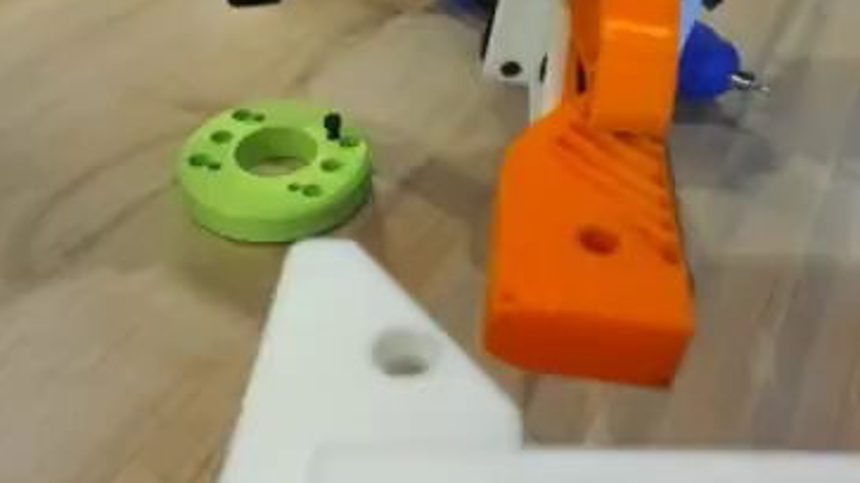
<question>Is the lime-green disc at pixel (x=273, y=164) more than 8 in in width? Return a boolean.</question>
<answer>false</answer>
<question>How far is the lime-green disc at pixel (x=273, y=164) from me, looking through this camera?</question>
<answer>42.9 cm</answer>
